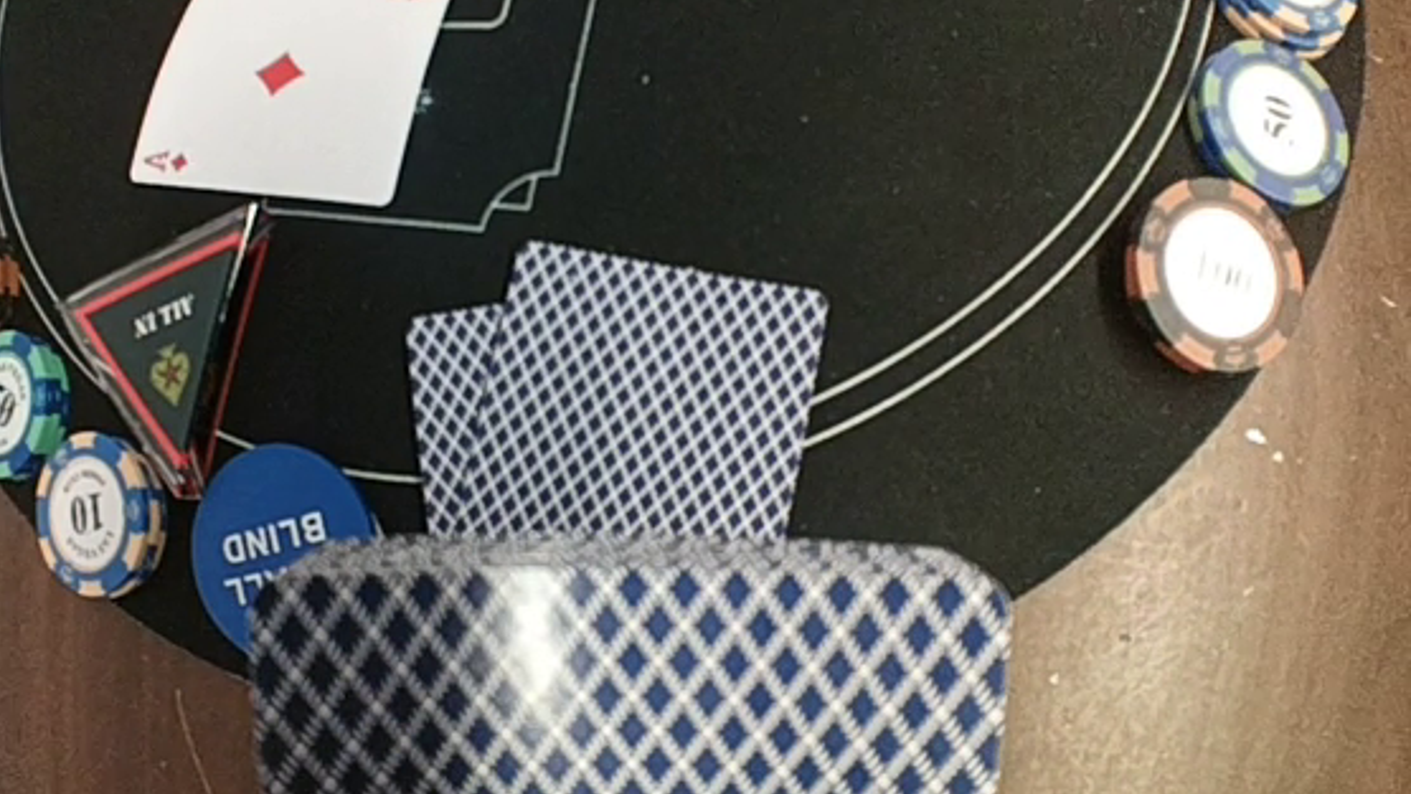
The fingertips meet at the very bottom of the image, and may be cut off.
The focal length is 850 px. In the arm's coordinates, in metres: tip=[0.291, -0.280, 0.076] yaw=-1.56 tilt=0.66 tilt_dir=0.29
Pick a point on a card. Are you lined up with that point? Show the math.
Card: at (290, 79)
Spot straight below the gripper: (630, 790)
Offset right in the image ≈ -0.101 m
Offset up in the image ≈ 0.138 m
Image right, in the arm's axes = (cos(yaw), sin(yaw)) = (cos(-1.56), sin(-1.56)) = (0.011, -1.000)
Image up, in the arm's axes = (-sin(yaw), cos(yaw)) = (1.000, 0.011)
Move = offset right × image right + offset up × image up = -0.101 × (0.011, -1.000) + 0.138 × (1.000, 0.011) = (0.137, 0.103) m
New position = tip + move = (0.291, -0.280) + (0.137, 0.103) = (0.428, -0.177) m
Length of the move = √(0.137² + 0.103²) = 0.171 m
Lined up (within 0.02 m)? 0.171 ≥ 0.02, so no
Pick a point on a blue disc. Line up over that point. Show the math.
Blue disc: at (280, 501)
Spot straight below the gripper: (630, 790)
Offset right in the image ≈ -0.090 m
Offset up in the image ≈ 0.035 m
Image right, in the arm's axes = (cos(yaw), sin(yaw)) = (cos(-1.56), sin(-1.56)) = (0.011, -1.000)
Image up, in the arm's axes = (-sin(yaw), cos(yaw)) = (1.000, 0.011)
Move = offset right × image right + offset up × image up = -0.090 × (0.011, -1.000) + 0.035 × (1.000, 0.011) = (0.034, 0.090) m
New position = tip + move = (0.291, -0.280) + (0.034, 0.090) = (0.325, -0.190) m
Length of the move = √(0.034² + 0.090²) = 0.096 m
Lined up before moving (within 0.02 m)? 0.096 ≥ 0.02, so no
